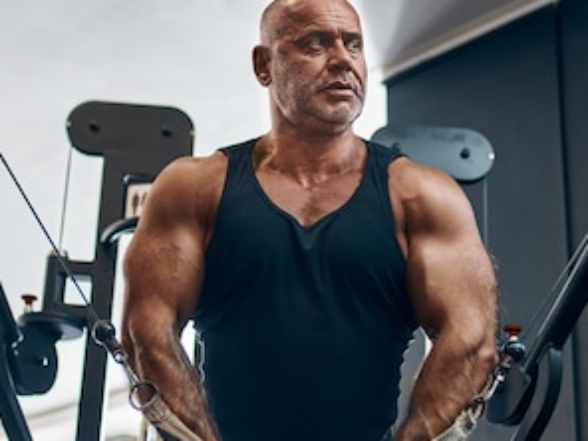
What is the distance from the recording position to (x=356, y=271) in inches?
51.1

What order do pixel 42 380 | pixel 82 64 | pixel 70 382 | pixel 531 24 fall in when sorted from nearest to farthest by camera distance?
1. pixel 42 380
2. pixel 531 24
3. pixel 82 64
4. pixel 70 382

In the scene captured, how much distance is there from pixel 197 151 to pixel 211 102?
46 centimetres

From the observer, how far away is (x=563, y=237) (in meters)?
3.38

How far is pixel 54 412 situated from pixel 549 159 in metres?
6.42

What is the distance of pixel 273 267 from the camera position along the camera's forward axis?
130cm

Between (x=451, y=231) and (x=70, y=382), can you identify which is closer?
(x=451, y=231)

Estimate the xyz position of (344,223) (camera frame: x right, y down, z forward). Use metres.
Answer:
(0.06, 0.00, 1.32)

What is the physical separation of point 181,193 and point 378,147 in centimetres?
27

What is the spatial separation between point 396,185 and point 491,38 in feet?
8.68

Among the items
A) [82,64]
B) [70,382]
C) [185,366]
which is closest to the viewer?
[185,366]

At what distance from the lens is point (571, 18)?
368cm

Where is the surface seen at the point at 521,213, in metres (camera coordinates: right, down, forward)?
(0.71, -0.02, 3.54)

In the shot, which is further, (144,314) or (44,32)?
(44,32)

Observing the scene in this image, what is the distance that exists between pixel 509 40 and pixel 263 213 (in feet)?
8.85

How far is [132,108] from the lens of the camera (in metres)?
2.38

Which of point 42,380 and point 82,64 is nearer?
point 42,380

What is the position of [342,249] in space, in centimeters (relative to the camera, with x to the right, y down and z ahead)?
(6, 3, 130)

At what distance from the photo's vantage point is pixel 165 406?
1.19 m

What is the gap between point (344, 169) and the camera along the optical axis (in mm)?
1404

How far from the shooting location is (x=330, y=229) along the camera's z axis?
1.31 metres

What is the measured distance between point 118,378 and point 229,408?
7150mm

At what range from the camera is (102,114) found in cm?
235
